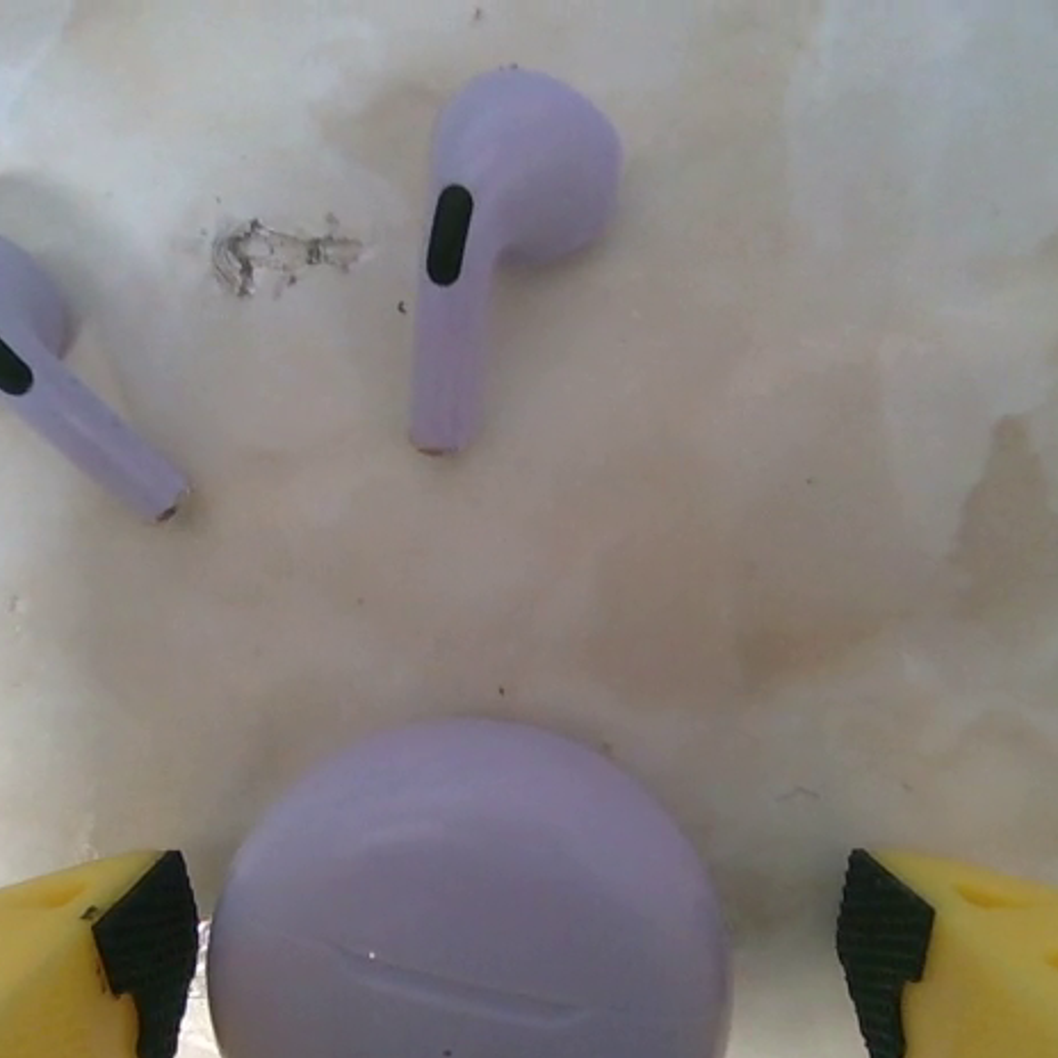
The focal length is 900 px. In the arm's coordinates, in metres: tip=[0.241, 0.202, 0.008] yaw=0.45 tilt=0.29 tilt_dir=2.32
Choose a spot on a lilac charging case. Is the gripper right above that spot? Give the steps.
Lilac charging case: pixel (466, 910)
Spot straight below the gripper: (521, 895)
Offset right in the picture ≈ -0.003 m
Offset up in the picture ≈ 0.007 m
Picture right, in the arm's axes = (cos(yaw), sin(yaw)) = (cos(0.45), sin(0.45)) = (0.900, 0.435)
Picture up, in the arm's axes = (-sin(yaw), cos(yaw)) = (-0.435, 0.900)
Move = offset right × picture right + offset up × picture up = -0.003 × (0.900, 0.435) + 0.007 × (-0.435, 0.900) = (-0.006, 0.005) m
New position = tip + move = (0.241, 0.202) + (-0.006, 0.005) = (0.235, 0.207) m
Distance to move = √((-0.006)² + 0.005²) = 0.008 m
Lined up (within 0.02 m)? 0.008 < 0.02, so yes
